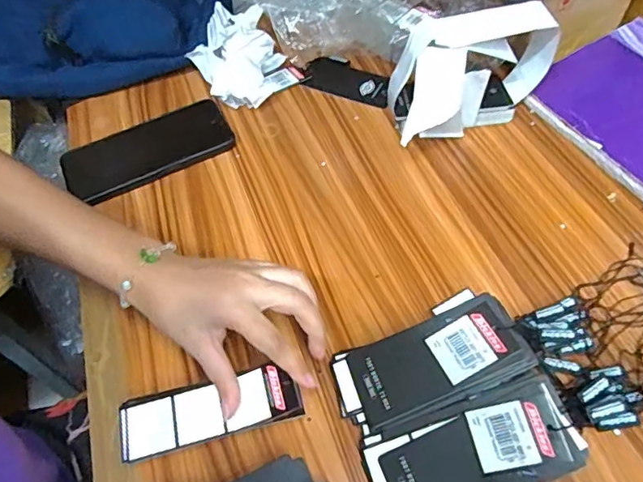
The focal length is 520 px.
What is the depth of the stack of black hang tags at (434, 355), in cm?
35.2
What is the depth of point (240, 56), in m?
0.56
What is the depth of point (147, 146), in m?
0.53
